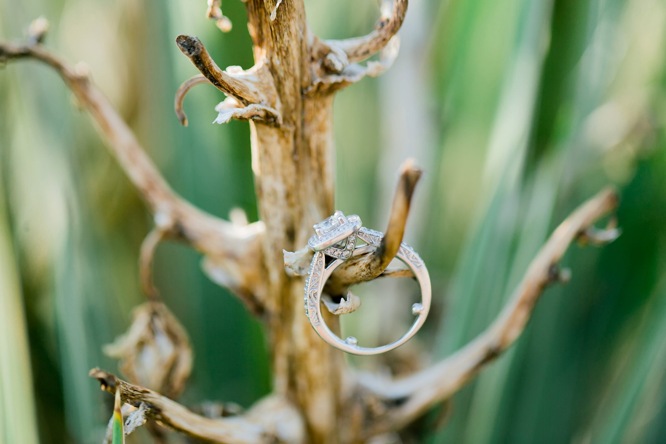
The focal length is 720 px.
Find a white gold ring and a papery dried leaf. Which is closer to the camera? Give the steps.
White gold ring: pixel (340, 256), depth ~ 10.6 cm
Papery dried leaf: pixel (154, 351), depth ~ 13.3 cm
Compare the depths: 10.6 < 13.3
Closer: white gold ring
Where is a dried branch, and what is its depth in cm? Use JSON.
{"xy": [493, 337], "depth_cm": 13.3}
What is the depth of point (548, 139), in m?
0.18
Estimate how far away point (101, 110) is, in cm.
12.6
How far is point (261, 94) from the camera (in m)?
0.10
